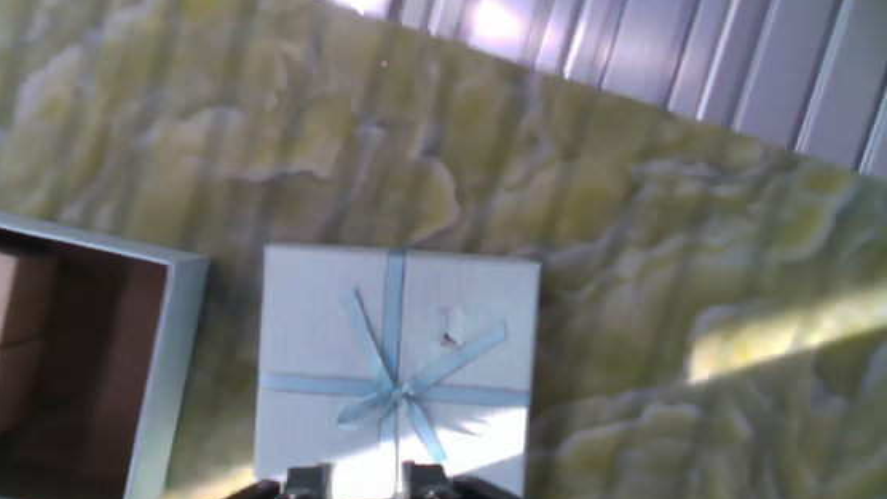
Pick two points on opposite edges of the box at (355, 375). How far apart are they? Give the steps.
Real size: about 14.0 cm
Edge pixels: (258, 370), (529, 384)
Apparent size = sqrt((529 - 258)^2 + (384 - 370)^2) = 271 px
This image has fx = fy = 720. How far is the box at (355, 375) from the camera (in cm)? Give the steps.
Depth = focal length * real size / apparent size = 720 * 14.0 / 271 = 37.2 cm
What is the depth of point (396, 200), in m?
0.40
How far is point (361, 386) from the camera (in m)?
0.37
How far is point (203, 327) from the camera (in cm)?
40.4
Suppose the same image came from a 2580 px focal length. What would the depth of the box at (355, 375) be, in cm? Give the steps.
Depth = focal length * real size / apparent size = 2580 * 14.0 / 271 = 133.3 cm
